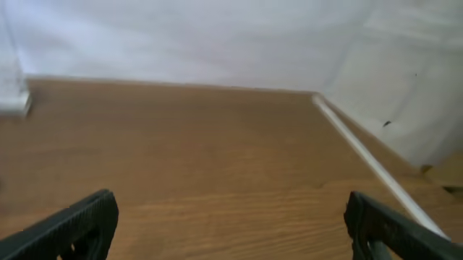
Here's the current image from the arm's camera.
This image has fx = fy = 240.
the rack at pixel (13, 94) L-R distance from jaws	353 mm to the left.
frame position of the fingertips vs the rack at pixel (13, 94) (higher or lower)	Lower.
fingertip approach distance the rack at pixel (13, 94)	245 mm.
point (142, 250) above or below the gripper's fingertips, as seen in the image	Below.
